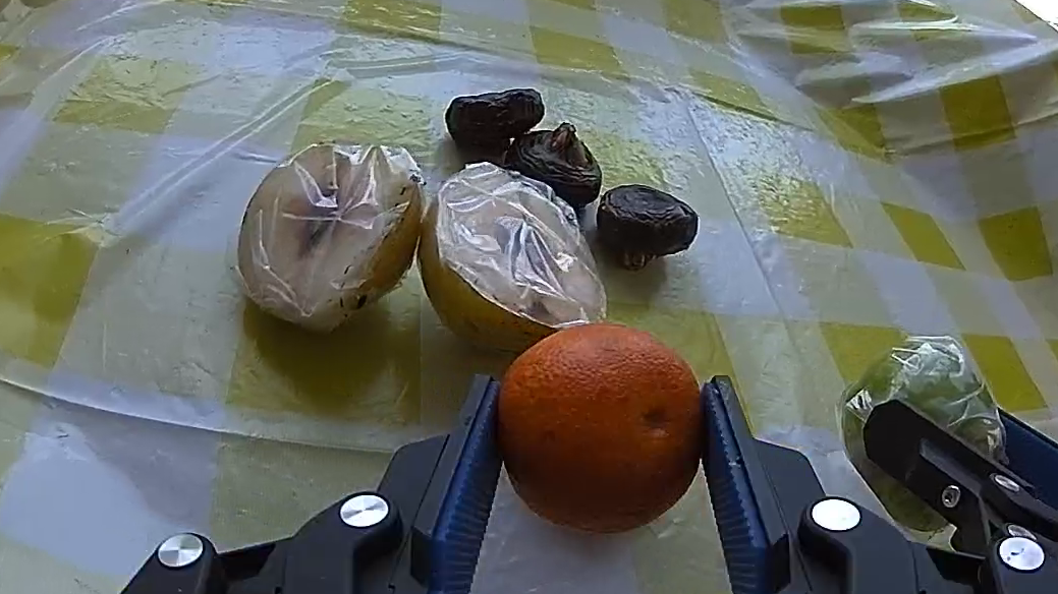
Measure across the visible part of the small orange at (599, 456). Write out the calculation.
Physical size ≈ 3.9 cm
Edges: (599, 323), (599, 532)
Apparent size = 532 - 323 = 209 px
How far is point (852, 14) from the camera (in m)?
0.509
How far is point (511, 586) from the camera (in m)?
0.145
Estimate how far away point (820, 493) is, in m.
0.085
